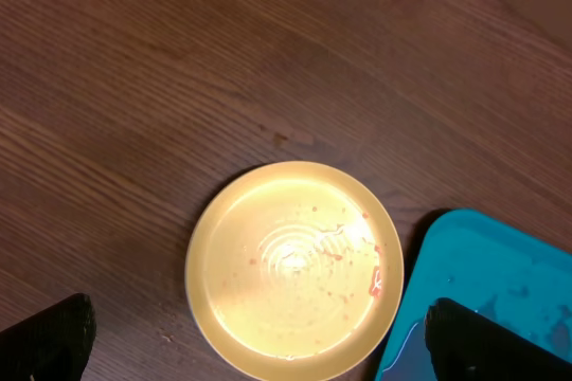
<question>L/R offset to the pale yellow-green plate located at (292, 269) from the tips? I need it in inches.</question>
<answer>Right 1.1 in.</answer>
<question>I want to know how far the pale yellow-green plate located at (292, 269) is from the camera. I need it in inches.</question>
<answer>Around 12.0 in.</answer>
